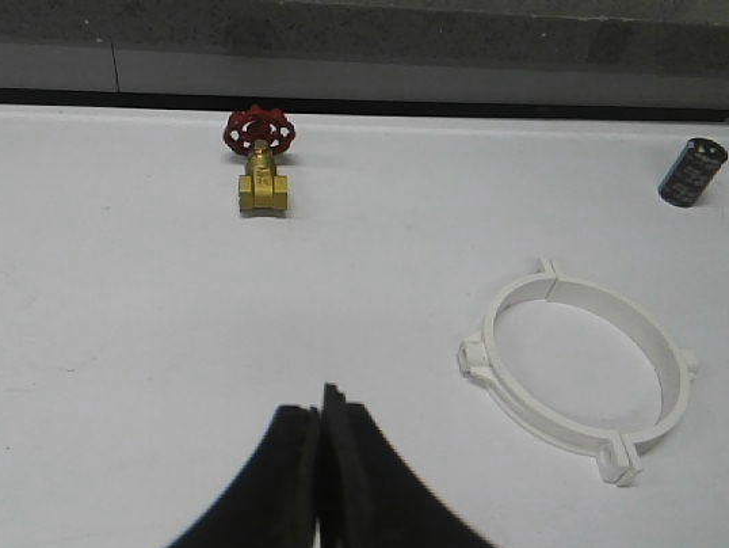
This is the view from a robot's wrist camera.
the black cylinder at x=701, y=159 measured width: 1.1 inches
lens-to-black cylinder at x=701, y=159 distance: 19.2 inches
